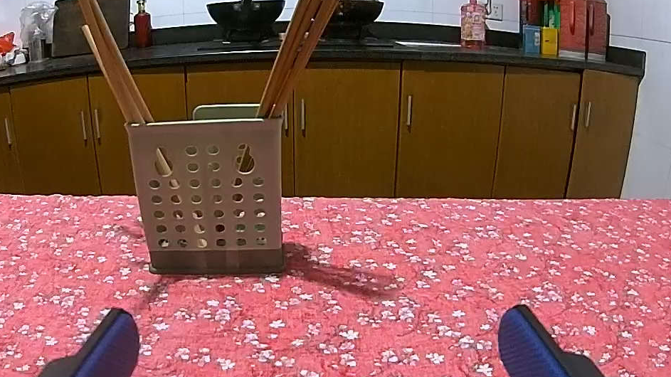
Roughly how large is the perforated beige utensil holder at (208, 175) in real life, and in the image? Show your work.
Real size ≈ 16.0 cm
Opposite edges: (203, 106), (210, 274)
Size in pixels = √((210 - 203)² + (274 - 106)²) = 168 px
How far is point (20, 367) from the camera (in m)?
0.253
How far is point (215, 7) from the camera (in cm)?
158.8
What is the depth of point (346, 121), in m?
1.562
